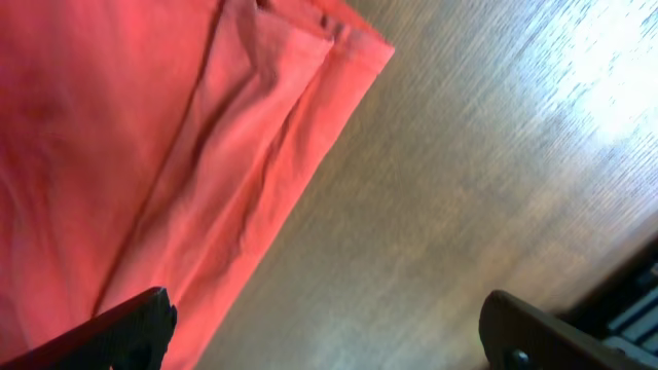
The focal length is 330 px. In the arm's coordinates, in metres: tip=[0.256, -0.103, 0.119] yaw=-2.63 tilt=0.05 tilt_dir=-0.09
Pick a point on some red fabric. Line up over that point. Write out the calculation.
Red fabric: at (179, 101)
Going straight down, the gripper lands at: (336, 160)
Error right in the image ≈ -0.095 m
Error up in the image ≈ 0.036 m
Image right, in the arm's axes = (cos(yaw), sin(yaw)) = (cos(-2.63), sin(-2.63)) = (-0.872, -0.490)
Image up, in the arm's axes = (-sin(yaw), cos(yaw)) = (0.490, -0.872)
Move = error right · image right + error up · image up = -0.095 · (-0.872, -0.490) + 0.036 · (0.490, -0.872) = (0.100, 0.015) m
Goal = tip + move = (0.256, -0.103) + (0.100, 0.015) = (0.356, -0.088) m
Distance to move = √(0.100² + 0.015²) = 0.101 m
Lined up before the move (within 0.02 m)? 0.101 ≥ 0.02, so no
